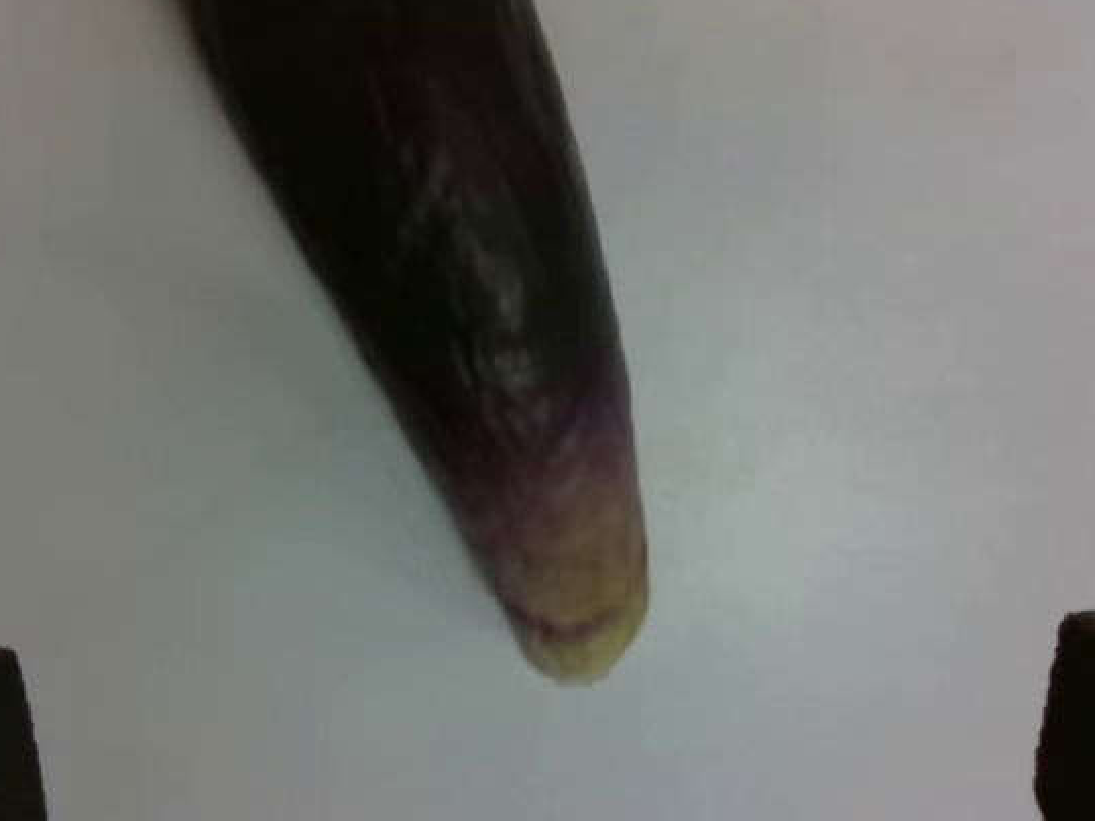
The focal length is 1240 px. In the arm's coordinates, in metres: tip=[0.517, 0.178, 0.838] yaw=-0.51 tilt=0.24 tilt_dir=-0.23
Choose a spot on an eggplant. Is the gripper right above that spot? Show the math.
Eggplant: at (383, 74)
Spot straight below the gripper: (416, 476)
Error right in the picture ~ -0.004 m
Error up in the picture ~ 0.058 m
Picture right, in the arm's axes = (cos(yaw), sin(yaw)) = (cos(-0.51), sin(-0.51)) = (0.873, -0.488)
Picture up, in the arm's axes = (-sin(yaw), cos(yaw)) = (0.488, 0.873)
Move = error right * picture right + error up * picture up = -0.004 * (0.873, -0.488) + 0.058 * (0.488, 0.873) = (0.025, 0.053) m
Goal = tip + move = (0.517, 0.178) + (0.025, 0.053) = (0.542, 0.231) m
Length of the move = sqrt(0.025**2 + 0.053**2) = 0.059 m
Lined up (within 0.02 m)? 0.059 >= 0.02, so no
